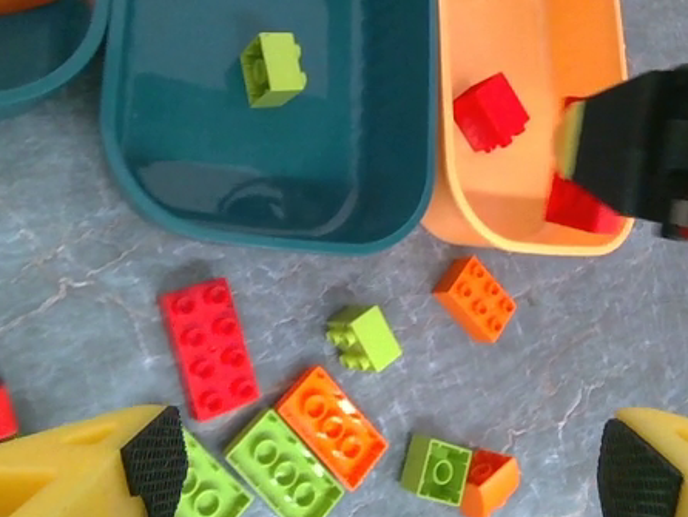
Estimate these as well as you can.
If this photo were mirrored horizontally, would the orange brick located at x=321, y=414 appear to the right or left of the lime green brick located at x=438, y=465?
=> Right
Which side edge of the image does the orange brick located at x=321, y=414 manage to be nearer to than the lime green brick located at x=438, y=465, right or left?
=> Left
